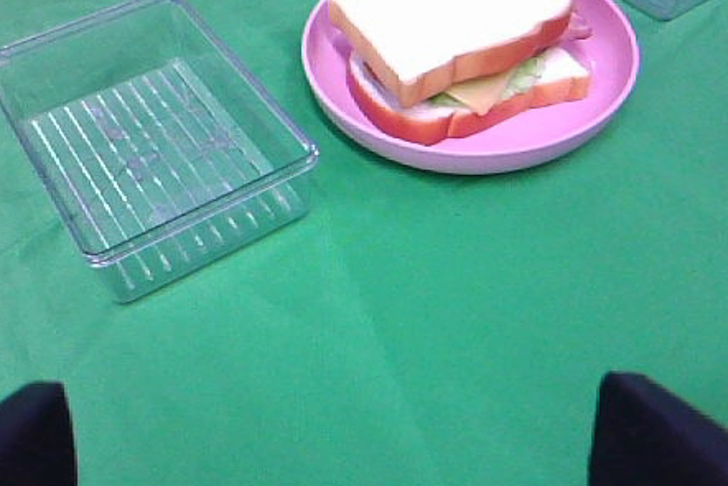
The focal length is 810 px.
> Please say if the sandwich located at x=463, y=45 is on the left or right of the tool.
Right
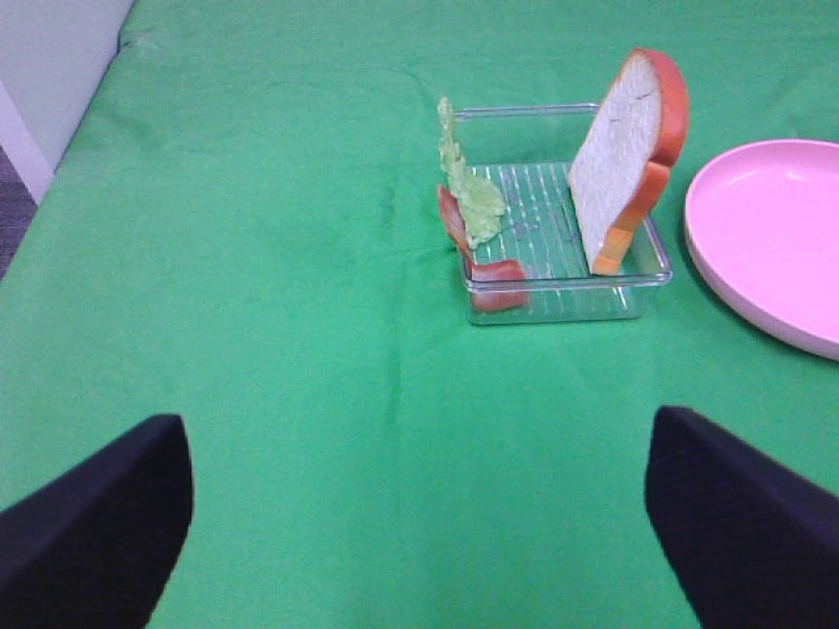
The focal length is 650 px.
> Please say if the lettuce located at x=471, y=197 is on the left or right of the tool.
Right
